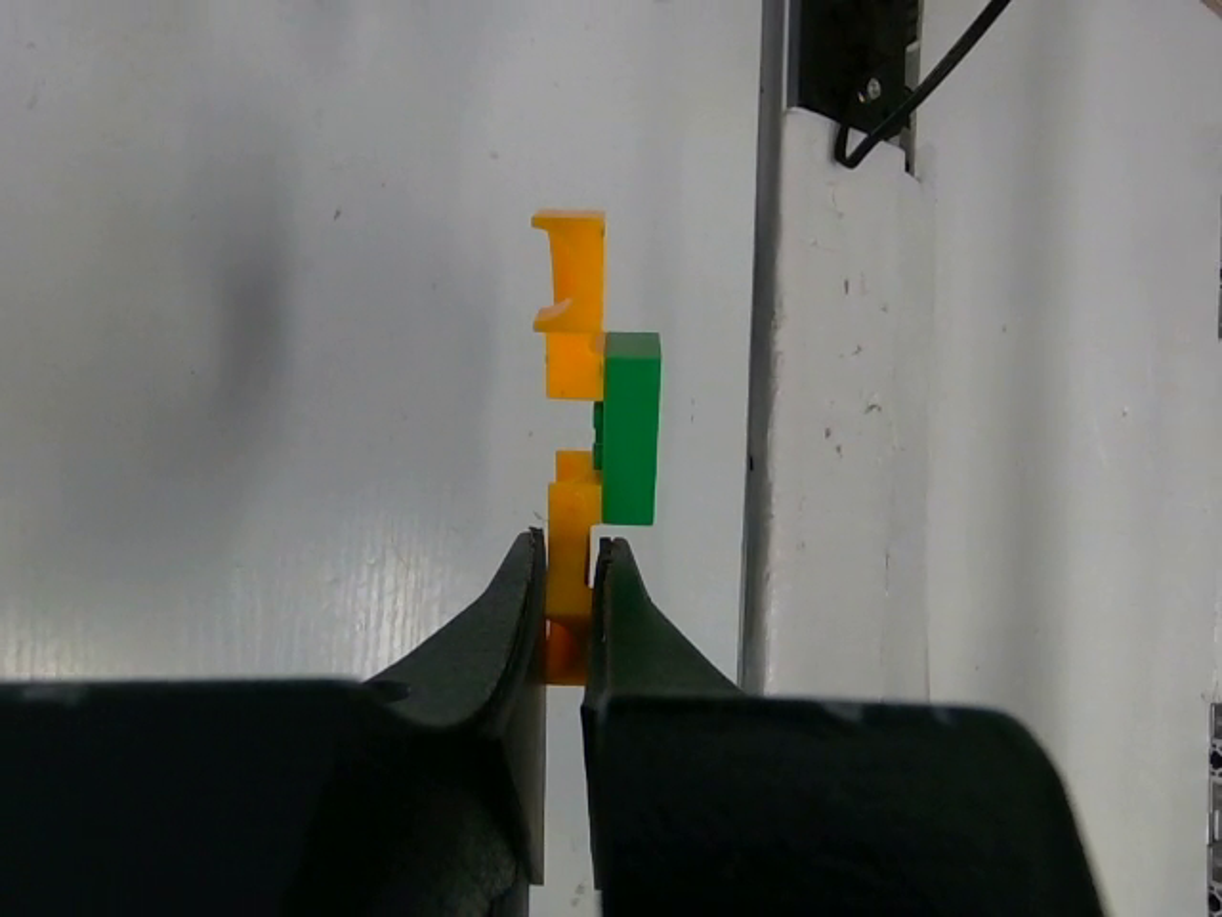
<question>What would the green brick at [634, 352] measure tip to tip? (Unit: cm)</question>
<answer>close to 3.3 cm</answer>
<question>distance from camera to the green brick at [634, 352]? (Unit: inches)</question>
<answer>Depth: 4.8 in.</answer>
